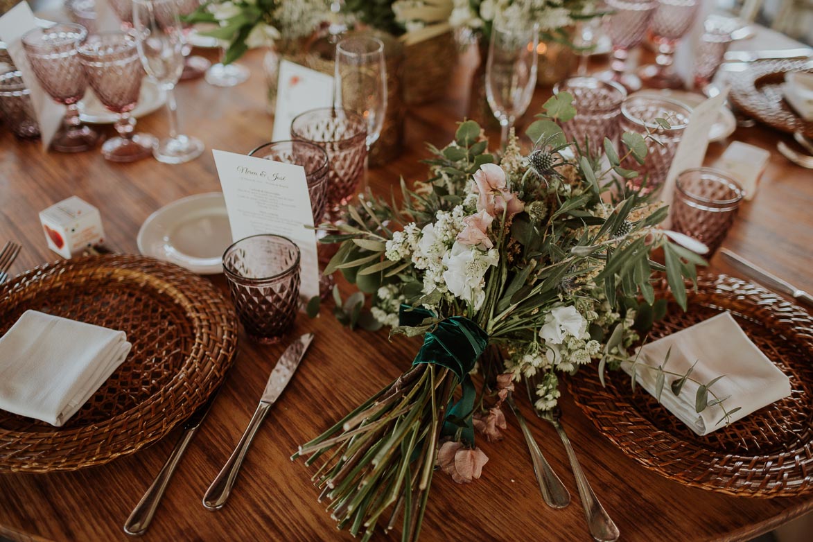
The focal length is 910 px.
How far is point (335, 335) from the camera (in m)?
1.04
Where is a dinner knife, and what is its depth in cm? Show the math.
Position in the image: (260, 413)
Endpoints: (208, 509), (306, 333)
Apparent size = √((306 - 208)² + (509 - 333)²) = 201 px
Physical size ≈ 20.7 cm
Distance from the camera = focal length × physical size / apparent size = 910 × 20.7 / 201 = 93.7 cm
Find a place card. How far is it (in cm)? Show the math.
Position in the image: (271, 206)
Endpoints: (222, 150), (318, 293)
Apparent size = √((318 - 222)² + (293 - 150)²) = 172 px
Physical size ≈ 19.1 cm
Distance from the camera = focal length × physical size / apparent size = 910 × 19.1 / 172 = 101.1 cm
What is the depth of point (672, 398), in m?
0.93
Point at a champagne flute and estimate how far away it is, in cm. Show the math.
Position in the image: (511, 73)
Endpoints: (503, 146), (515, 29)
Apparent size = √((515 - 503)² + (146 - 29)²) = 118 px
Physical size ≈ 16.5 cm
Distance from the camera = focal length × physical size / apparent size = 910 × 16.5 / 118 = 127.2 cm
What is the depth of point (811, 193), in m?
1.32
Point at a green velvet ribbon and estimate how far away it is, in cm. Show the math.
Position in the image: (452, 357)
Endpoints: (429, 311), (473, 444)
Apparent size = √((473 - 429)² + (444 - 311)²) = 140 px
Physical size ≈ 13.7 cm
Distance from the camera = focal length × physical size / apparent size = 910 × 13.7 / 140 = 89.0 cm
